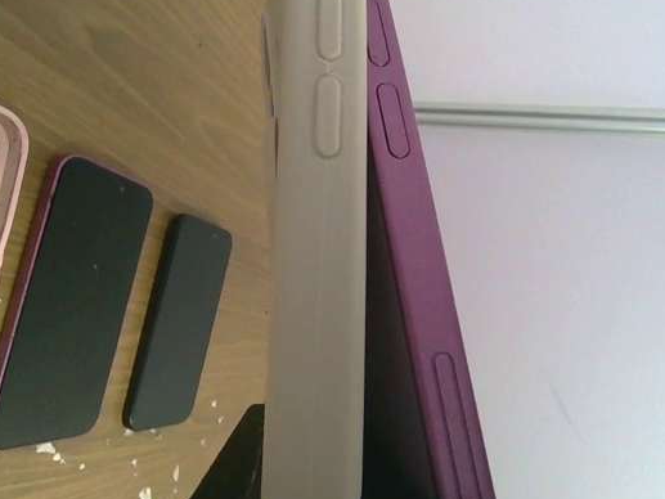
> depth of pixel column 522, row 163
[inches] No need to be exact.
31in
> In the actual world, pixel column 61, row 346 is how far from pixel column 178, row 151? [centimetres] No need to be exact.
14cm
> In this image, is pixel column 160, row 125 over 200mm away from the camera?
Yes
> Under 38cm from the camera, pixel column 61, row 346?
Yes
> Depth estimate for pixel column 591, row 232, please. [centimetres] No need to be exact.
74cm
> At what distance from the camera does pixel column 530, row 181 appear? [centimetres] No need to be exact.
78cm
